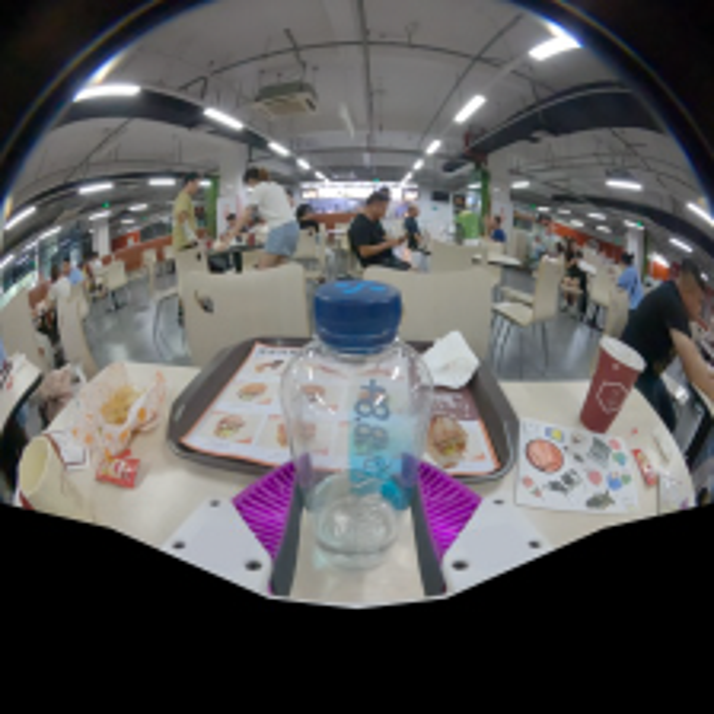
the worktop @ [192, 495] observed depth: 21.7 centimeters
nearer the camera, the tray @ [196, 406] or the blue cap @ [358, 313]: the blue cap
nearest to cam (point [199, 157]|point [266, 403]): point [266, 403]
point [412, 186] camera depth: 625.3 centimeters
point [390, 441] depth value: 8.8 centimeters
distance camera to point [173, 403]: 30.4 centimeters
